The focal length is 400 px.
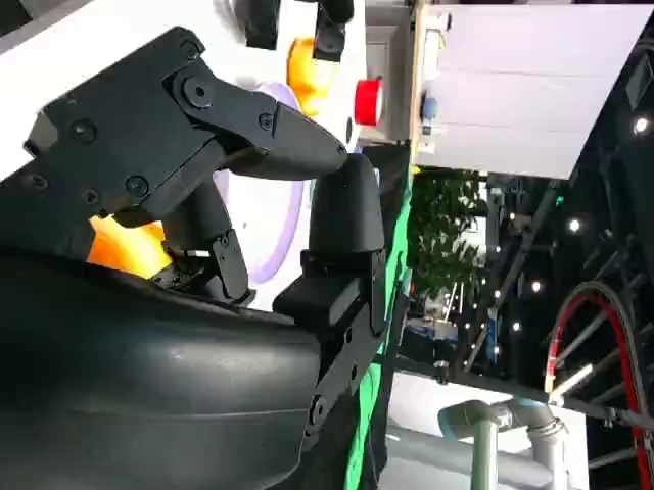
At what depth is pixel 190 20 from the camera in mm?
276

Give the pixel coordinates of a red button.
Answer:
(368, 100)

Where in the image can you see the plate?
(278, 233)
